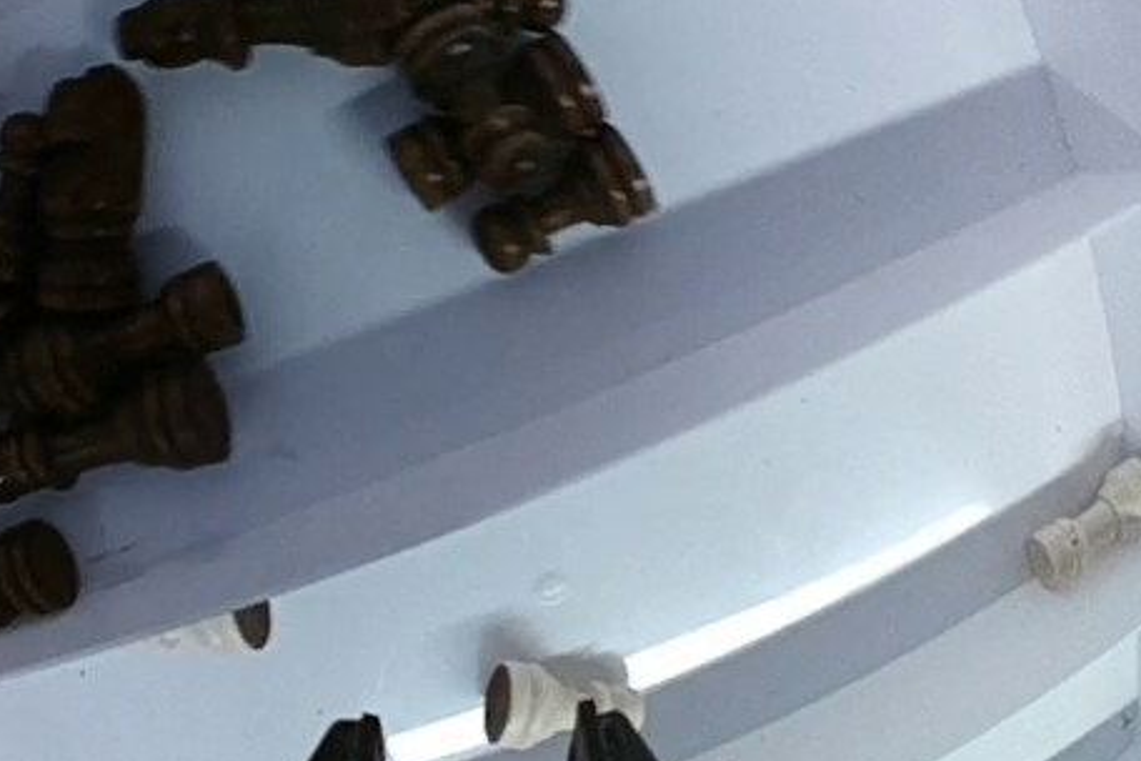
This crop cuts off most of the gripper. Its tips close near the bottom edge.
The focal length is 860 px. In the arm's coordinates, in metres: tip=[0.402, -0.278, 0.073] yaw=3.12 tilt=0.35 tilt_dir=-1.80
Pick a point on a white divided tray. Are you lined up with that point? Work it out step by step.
White divided tray: at (744, 449)
Going straight down, the gripper lands at: (455, 585)
Gap right in the picture ≈ 0.052 m
Gap up in the picture ≈ 0.022 m
Picture right, in the arm's axes = (cos(yaw), sin(yaw)) = (cos(3.12), sin(3.12)) = (-1.000, 0.022)
Picture up, in the arm's axes = (-sin(yaw), cos(yaw)) = (-0.022, -1.000)
Move = gap right × picture right + gap up × picture up = 0.052 × (-1.000, 0.022) + 0.022 × (-0.022, -1.000) = (-0.052, -0.021) m
New position = tip + move = (0.402, -0.278) + (-0.052, -0.021) = (0.350, -0.299) m
Distance to move = √((-0.052)² + (-0.021)²) = 0.056 m
Lined up (within 0.02 m)? 0.056 ≥ 0.02, so no
